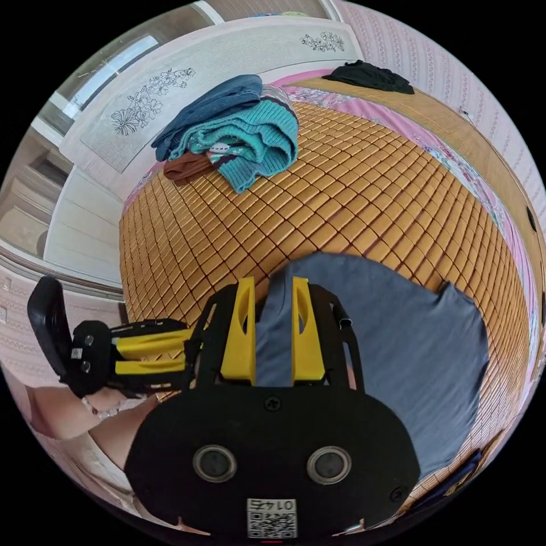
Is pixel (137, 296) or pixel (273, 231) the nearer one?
pixel (273, 231)
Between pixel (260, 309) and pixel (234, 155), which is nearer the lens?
pixel (260, 309)
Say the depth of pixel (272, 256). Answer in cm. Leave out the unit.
22.1
